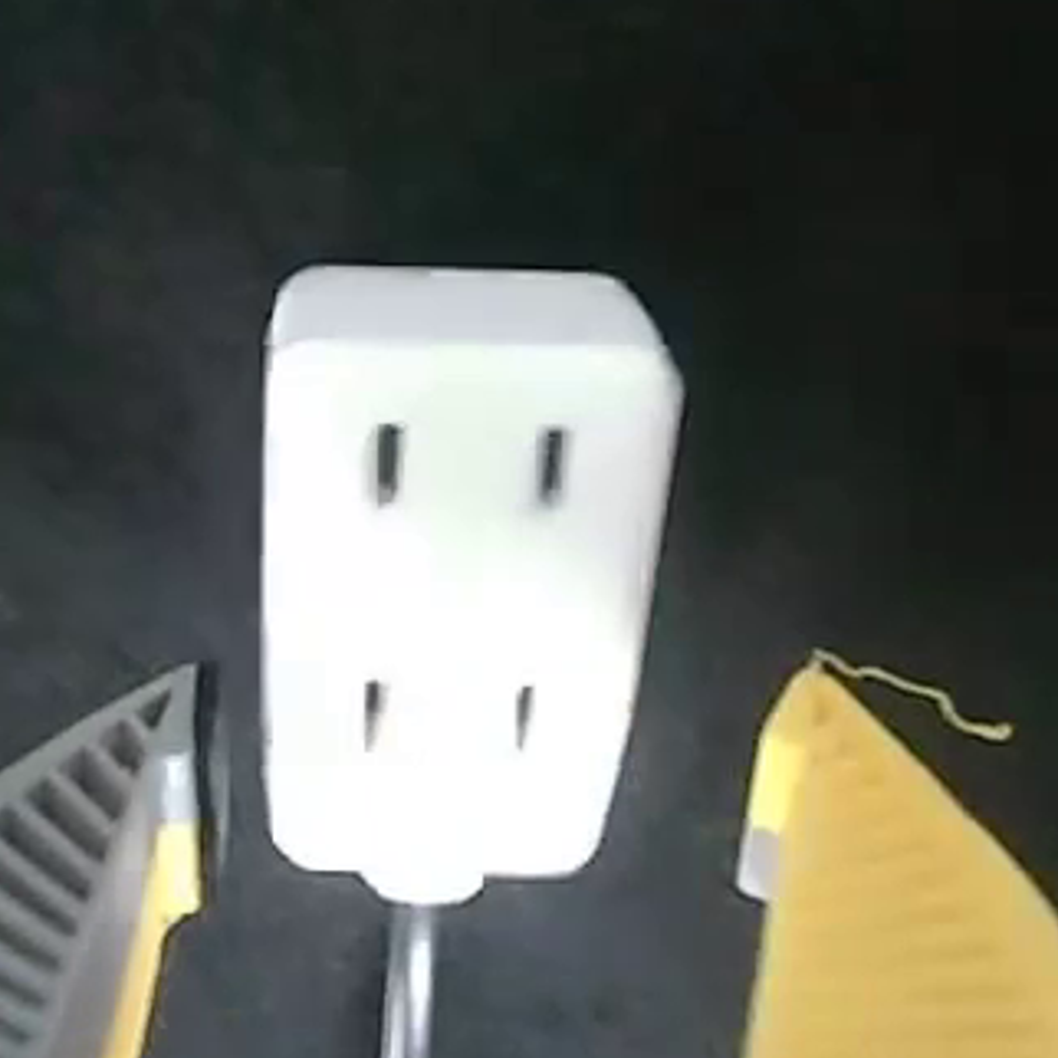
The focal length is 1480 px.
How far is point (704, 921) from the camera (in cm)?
16.2
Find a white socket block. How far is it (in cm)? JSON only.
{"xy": [468, 422], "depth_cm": 10.8}
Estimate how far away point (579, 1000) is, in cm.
16.8
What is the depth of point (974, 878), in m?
0.101
